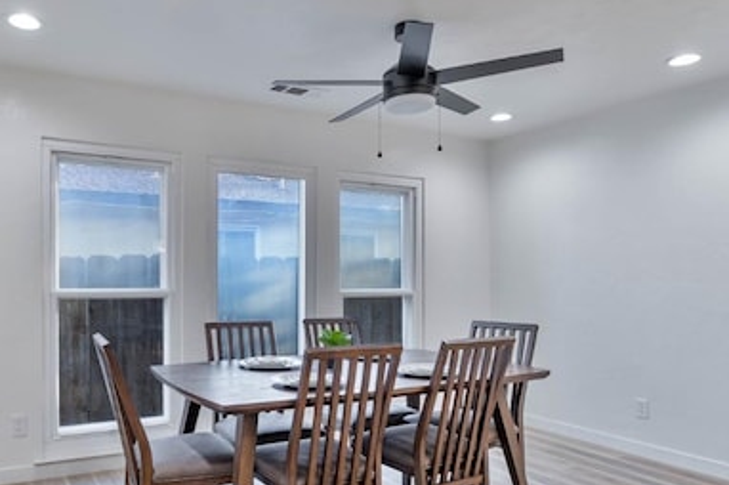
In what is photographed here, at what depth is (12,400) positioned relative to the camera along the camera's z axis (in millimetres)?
3254

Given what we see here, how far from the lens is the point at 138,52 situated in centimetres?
326

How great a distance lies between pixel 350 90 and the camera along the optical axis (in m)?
4.15

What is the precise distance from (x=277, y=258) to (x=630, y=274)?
2550 mm

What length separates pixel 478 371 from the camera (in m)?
2.73

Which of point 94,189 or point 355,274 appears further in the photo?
point 355,274

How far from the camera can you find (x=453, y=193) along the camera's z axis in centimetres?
547

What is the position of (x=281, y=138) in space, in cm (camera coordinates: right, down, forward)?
(-64, -77, 447)

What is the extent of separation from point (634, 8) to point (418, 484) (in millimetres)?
2422

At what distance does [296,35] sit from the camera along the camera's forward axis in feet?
10.3

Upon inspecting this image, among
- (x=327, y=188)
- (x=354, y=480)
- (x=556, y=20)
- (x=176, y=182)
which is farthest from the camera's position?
(x=327, y=188)

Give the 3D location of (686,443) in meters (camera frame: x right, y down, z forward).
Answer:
(2.08, 1.34, 4.21)

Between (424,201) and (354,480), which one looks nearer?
(354,480)

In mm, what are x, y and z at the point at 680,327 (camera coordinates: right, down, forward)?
(2067, 583, 4313)

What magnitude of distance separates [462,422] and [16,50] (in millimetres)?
3074

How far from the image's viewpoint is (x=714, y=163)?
4.20m

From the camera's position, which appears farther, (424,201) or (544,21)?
(424,201)

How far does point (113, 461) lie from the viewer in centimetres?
360

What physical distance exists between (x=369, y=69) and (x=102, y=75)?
5.44 ft

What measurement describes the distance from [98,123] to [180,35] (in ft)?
3.34

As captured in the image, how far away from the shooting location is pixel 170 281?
12.8ft

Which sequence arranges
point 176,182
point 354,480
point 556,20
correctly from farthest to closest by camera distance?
point 176,182 → point 556,20 → point 354,480

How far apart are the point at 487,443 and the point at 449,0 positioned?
2070 mm
